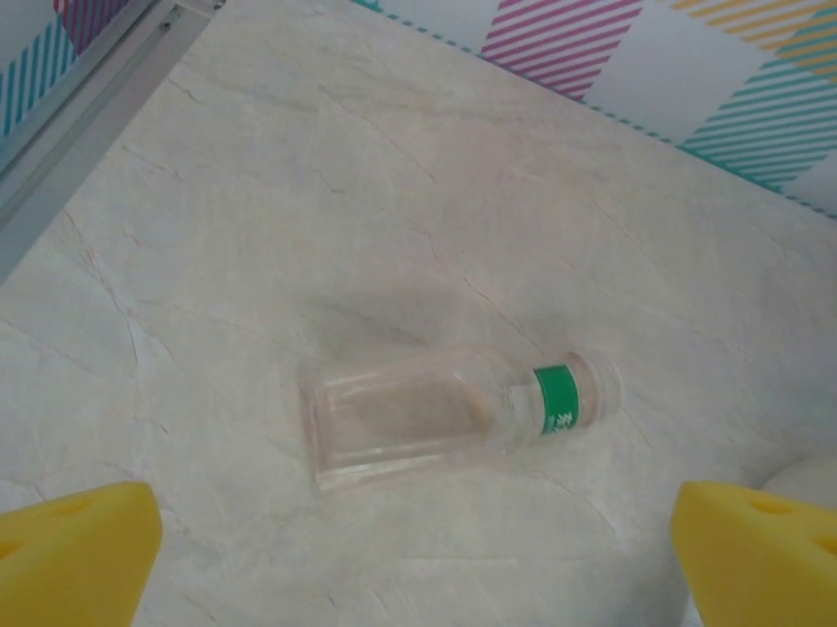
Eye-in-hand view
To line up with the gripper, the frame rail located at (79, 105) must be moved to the right in this image.
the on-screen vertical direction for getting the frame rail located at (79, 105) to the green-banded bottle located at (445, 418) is down
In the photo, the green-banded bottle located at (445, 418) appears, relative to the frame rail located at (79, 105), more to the right.
